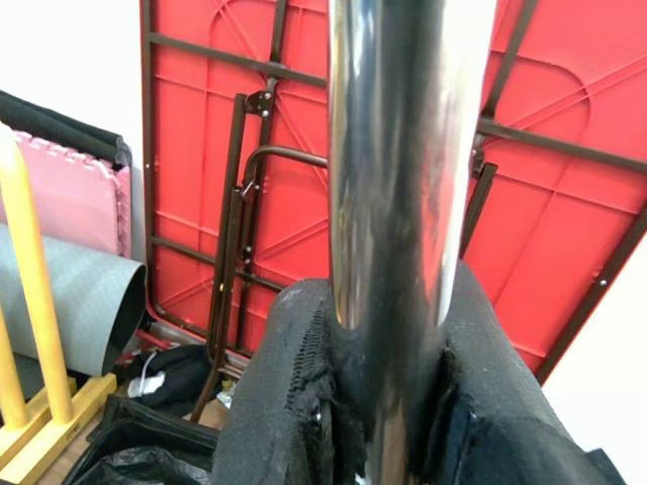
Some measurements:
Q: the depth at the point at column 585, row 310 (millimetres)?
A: ~676 mm
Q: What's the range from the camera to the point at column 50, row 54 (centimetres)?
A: ~91.5 cm
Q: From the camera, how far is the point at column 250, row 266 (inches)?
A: ~34.0 in
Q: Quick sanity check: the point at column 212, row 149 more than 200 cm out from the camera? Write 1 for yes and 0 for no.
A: 0
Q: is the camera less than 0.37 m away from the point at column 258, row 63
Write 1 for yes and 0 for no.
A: 0
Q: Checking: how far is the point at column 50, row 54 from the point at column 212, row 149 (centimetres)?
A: ~47.5 cm
